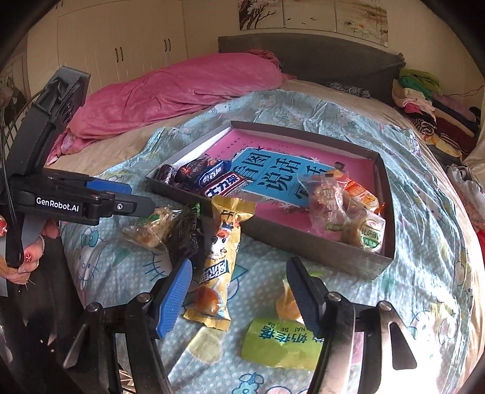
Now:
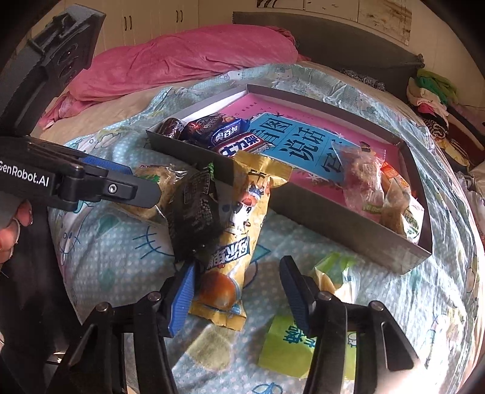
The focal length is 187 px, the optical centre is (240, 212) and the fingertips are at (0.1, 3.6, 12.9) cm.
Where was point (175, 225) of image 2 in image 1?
[173, 253]
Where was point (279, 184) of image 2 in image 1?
[246, 218]
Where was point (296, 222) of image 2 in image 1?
[270, 245]
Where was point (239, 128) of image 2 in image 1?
[223, 168]
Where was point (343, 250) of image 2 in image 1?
[311, 264]
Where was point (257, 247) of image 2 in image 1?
[236, 267]
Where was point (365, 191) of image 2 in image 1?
[326, 213]
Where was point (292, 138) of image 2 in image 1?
[269, 170]
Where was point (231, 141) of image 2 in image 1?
[215, 183]
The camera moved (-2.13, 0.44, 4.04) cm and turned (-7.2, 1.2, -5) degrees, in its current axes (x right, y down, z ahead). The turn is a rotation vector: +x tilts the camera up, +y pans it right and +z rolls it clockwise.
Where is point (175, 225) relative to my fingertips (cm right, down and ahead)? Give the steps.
Match in image 1: (173, 253)
Lens distortion: small
With the camera's turn undone = (173, 253) rotated by (7.2, -1.2, 5) degrees = (167, 223)
Parallax in x = 167 - 175 = -8 px, too small to triangulate
Depth by eye ~ 12.3 cm
Right of the camera ~ -4.5 cm
Down from the camera ~ 1.0 cm
Offset = (right, down, depth) - fingertips = (-4.5, 1.0, 12.3) - (0.1, 3.6, 12.9) = (-4.6, -2.6, -0.6) cm
Between the fingers? no
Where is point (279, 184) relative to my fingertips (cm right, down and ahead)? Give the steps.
Match in image 1: (246, 218)
Lens distortion: small
With the camera's turn undone = (246, 218) rotated by (7.2, -1.2, 5) degrees = (243, 195)
Parallax in x = 243 - 279 = -36 px
Pixels from centre = 243 - 240 = 3 px
Depth = (focal length * move right - pixels from centre * move ahead) / parallax = (187 * (-2.13) - 3 * 4.04) / (-36) = (-398.31 - 12.12) / (-36) = -410.43 / (-36) = 11.4 cm
Right of the camera = (x - centre x) * depth / focal length = (279 - 240) * 11.4 / 187 = 2.4 cm
Down from the camera = (y - centre y) * depth / focal length = (184 - 212) * 11.4 / 187 = -1.7 cm
Offset = (right, down, depth) - fingertips = (2.4, -1.7, 11.4) - (0.1, 3.6, 12.9) = (2.3, -5.3, -1.5) cm
Between the fingers? no
